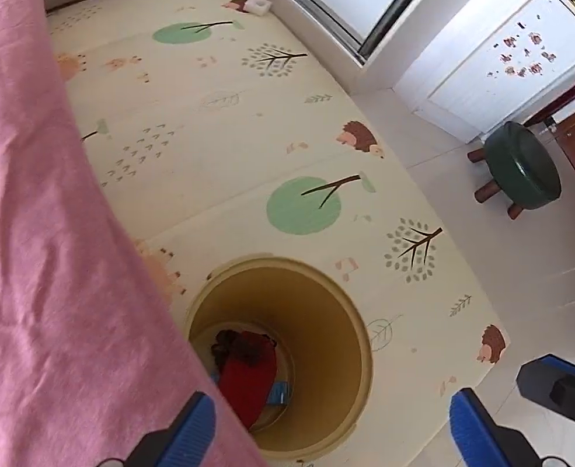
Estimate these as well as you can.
**Find the red wrapper and give the pixel.**
(248, 383)

**Give the depth of the green stool relative to the camera.**
101.8 centimetres

**So how far away from us is the surface at (227, 278) in this picture?**
48.9 centimetres

**In this photo, does the yellow trash bin at (326, 319) lie less than 40 centimetres from the point the shot was taken from?**
No

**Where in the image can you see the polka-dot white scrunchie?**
No polka-dot white scrunchie in view

**is the patterned play mat at (227, 143) nearer to camera compared to the surface at (541, 145)**
Yes

